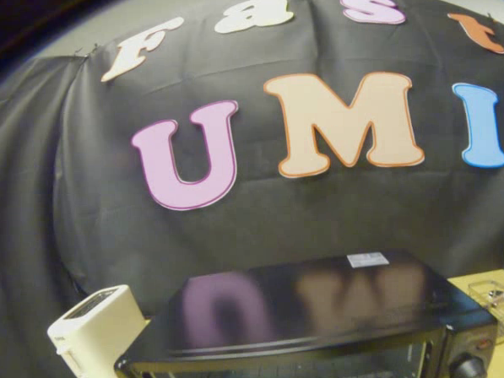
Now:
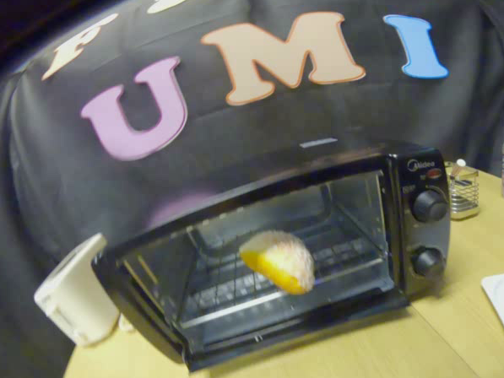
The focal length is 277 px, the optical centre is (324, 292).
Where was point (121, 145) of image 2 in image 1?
[166, 191]
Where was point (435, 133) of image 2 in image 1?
[482, 234]
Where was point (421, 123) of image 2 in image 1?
[471, 222]
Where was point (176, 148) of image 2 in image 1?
[219, 209]
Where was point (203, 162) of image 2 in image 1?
[244, 232]
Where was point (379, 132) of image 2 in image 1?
[427, 228]
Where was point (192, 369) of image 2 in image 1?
out of view
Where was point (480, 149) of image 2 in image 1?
out of view
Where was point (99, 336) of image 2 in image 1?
out of view
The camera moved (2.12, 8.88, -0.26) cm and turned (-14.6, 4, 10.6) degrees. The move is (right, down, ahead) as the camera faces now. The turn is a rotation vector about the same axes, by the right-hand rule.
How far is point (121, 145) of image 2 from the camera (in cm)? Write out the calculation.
Match in image 1: (166, 191)
Lens distortion: too large to triangulate
Depth by eye ≈ 45.1 cm
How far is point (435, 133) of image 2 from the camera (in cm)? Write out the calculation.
Match in image 1: (482, 234)
Lens distortion: too large to triangulate
Depth by eye ≈ 60.9 cm
